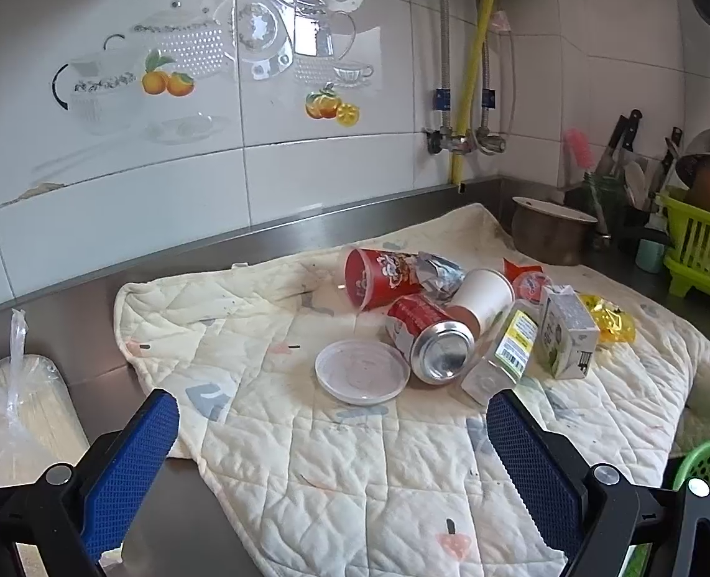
the white paper cup at pixel <482, 296> behind the quilted cloth at pixel <360, 480> (depth)	16.2 centimetres
the red can at pixel <431, 340> z-depth	33.8 centimetres
farther item, pixel <603, 14> vs the red snack cup at pixel <379, 276>	pixel <603, 14>
